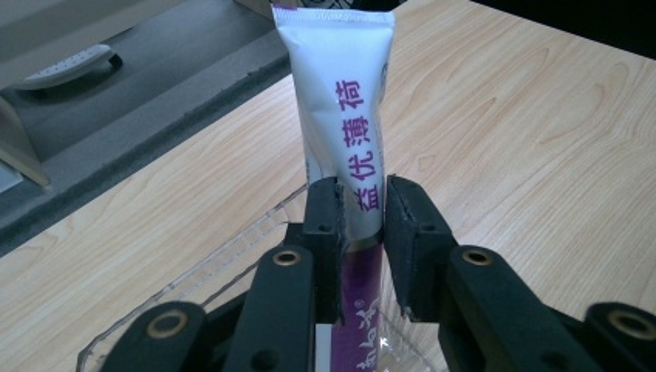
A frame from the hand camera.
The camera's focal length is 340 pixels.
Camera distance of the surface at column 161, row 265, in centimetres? About 24.9 centimetres.
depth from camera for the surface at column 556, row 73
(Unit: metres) Estimated at 0.318 metres.
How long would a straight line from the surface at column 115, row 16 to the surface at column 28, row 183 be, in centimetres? Best guess: 64.4 centimetres.
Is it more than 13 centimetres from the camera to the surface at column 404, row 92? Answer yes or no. Yes
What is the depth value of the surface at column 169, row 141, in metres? Approximately 1.220 metres.
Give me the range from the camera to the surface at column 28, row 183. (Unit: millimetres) Close to 1143 millimetres.
